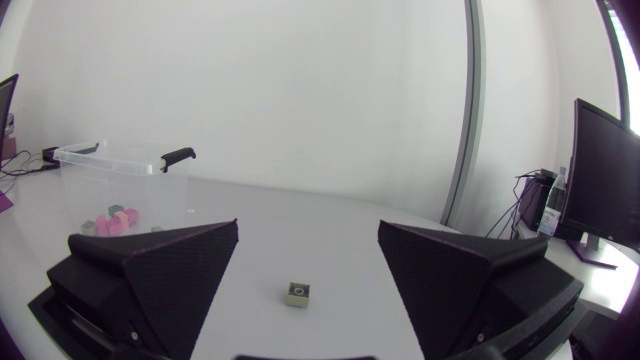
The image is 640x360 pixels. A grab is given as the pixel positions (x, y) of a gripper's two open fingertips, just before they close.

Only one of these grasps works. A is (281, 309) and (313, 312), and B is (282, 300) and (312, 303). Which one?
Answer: B

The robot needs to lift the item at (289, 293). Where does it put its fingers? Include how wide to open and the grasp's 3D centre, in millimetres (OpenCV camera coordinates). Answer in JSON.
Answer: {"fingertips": [[280, 295], [315, 300]], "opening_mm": 52, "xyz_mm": [-19, 189, 293]}

